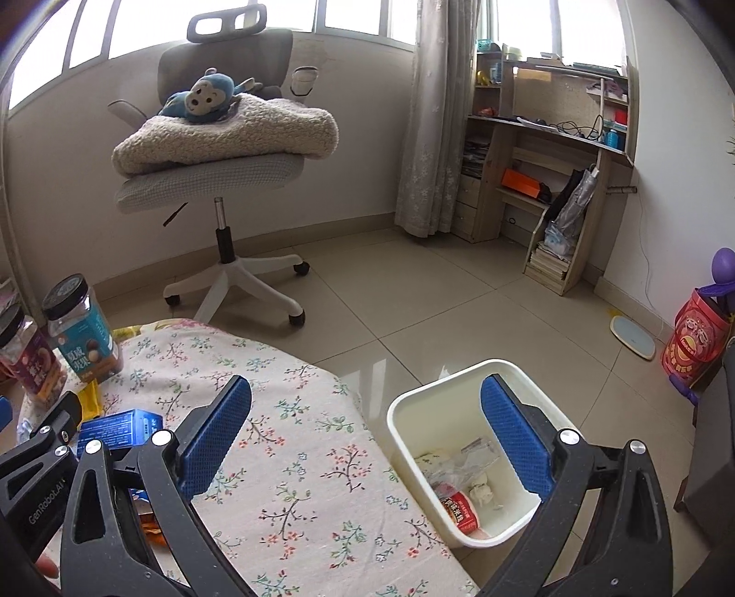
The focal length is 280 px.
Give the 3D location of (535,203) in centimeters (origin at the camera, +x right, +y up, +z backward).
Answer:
(86.7, 50.3, -121.7)

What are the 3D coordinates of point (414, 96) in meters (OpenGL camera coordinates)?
(0.218, 0.965, -1.076)

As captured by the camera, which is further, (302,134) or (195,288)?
(195,288)

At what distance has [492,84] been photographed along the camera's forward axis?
48.62 inches

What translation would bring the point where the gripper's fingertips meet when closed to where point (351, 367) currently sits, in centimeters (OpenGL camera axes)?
(-4.5, -13.7, -59.9)

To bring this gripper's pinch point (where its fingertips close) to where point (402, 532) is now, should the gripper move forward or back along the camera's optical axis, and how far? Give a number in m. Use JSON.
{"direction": "forward", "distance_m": 0.069}

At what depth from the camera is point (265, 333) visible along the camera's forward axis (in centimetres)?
81.1

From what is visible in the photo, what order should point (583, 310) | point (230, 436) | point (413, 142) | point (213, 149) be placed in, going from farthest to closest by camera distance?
point (413, 142), point (583, 310), point (213, 149), point (230, 436)

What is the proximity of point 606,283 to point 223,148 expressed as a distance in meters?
1.62

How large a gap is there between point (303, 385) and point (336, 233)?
46.60 inches

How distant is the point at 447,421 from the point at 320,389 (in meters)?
0.21

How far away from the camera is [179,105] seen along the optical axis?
45.1 centimetres

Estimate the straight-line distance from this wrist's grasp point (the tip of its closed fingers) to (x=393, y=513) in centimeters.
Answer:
19.2

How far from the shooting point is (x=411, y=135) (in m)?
1.18

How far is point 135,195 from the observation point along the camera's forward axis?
0.41m

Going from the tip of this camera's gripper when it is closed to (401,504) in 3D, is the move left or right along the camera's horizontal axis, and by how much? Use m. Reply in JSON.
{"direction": "right", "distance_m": 0.032}

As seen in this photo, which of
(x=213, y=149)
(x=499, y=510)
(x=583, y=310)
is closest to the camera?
(x=499, y=510)

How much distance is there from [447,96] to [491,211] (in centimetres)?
70.4

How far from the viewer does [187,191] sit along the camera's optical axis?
1.556 feet

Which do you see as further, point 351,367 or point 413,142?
point 413,142

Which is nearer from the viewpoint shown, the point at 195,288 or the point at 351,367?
the point at 351,367

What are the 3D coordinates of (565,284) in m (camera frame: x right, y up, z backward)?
(0.886, 0.073, -1.050)

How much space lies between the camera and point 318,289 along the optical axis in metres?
1.03

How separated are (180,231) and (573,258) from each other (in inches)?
67.09

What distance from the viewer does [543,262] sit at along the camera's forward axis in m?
1.13

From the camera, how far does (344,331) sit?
0.85 metres

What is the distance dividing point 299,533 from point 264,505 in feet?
0.15
